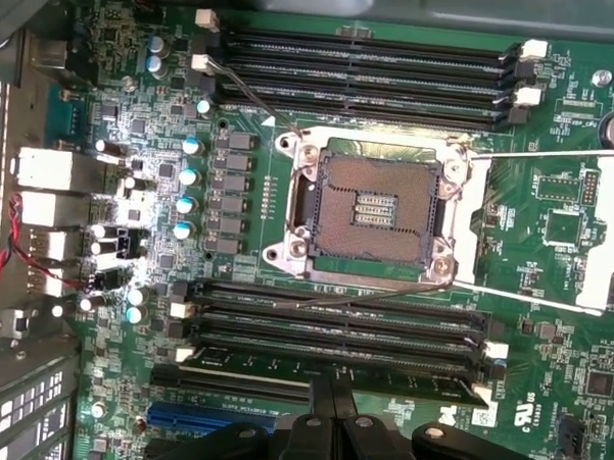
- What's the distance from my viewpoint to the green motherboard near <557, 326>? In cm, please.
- About 19.8 cm
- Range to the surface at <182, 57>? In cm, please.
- About 20.2 cm
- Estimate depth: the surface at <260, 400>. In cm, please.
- About 20.4 cm
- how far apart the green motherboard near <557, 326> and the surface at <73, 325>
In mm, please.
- About 248 mm
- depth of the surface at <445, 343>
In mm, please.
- About 196 mm
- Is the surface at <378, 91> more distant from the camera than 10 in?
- No
